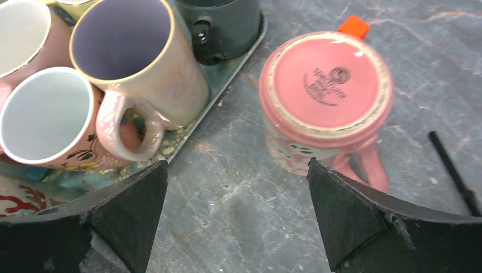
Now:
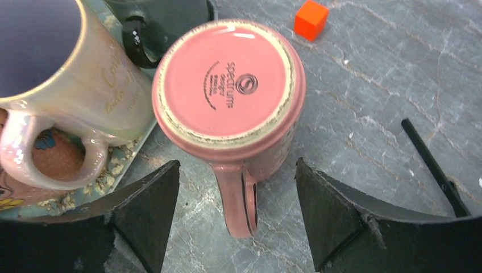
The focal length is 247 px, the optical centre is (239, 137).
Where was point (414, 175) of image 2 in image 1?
[436, 183]
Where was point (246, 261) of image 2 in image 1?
[275, 241]
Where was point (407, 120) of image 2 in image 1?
[434, 132]
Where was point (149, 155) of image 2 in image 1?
[196, 141]
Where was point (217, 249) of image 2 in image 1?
[250, 228]
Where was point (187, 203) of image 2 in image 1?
[227, 186]
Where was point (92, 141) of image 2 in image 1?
[153, 123]
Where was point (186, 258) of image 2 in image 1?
[223, 233]
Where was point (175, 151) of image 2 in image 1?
[219, 139]
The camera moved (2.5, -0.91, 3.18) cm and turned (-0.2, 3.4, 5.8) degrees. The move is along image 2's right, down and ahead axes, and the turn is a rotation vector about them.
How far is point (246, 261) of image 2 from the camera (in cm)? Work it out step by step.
Match in image 1: (275, 241)
Lens distortion: small
Without the rotation = (275, 241) rotated by (0.2, -3.4, -5.8) degrees = (270, 236)
Disparity in y = 236 − 261 = -25 px
Pixels from centre = 236 − 137 = 99 px
Depth = (focal length × move down − pixels from centre × move ahead) ÷ disparity = (247 × (-0.91) − 99 × 3.18) ÷ (-25) = (-224.77 − 314.82) ÷ (-25) = -539.59 ÷ (-25) = 21.6 cm
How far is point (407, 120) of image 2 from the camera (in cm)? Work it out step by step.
Match in image 1: (434, 132)
Lens distortion: small
Without the rotation = (434, 132) rotated by (0.2, -3.4, -5.8) degrees = (410, 113)
Disparity in y = 113 − 120 = -7 px, too small to triangulate
Estimated depth ≈ 22.0 cm
